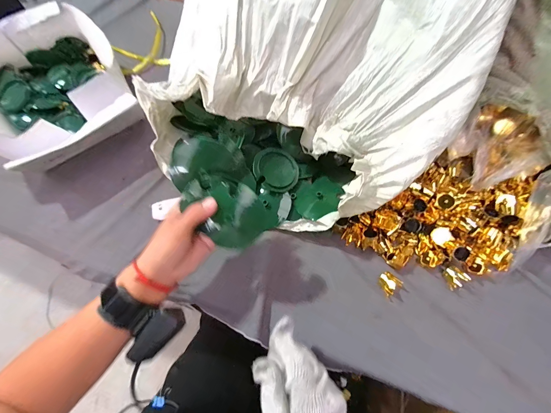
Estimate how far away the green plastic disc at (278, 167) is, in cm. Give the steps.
Endpoints: (252, 170), (299, 171)
True size ~ 7.6 cm
Size in pixels = sqrt((299 - 252)**2 + (171 - 170)**2) = 47 px
Focal length ~ 270 px
Distance = focal length * true size / size in pixels = 270 * 7.6 / 47 = 43.7 cm
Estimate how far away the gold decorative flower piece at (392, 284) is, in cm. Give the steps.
Endpoints: (381, 273), (396, 291)
True size ~ 3.2 cm
Size in pixels = sqrt((396 - 381)**2 + (291 - 273)**2) = 23 px
Distance = focal length * true size / size in pixels = 270 * 3.2 / 23 = 37.6 cm
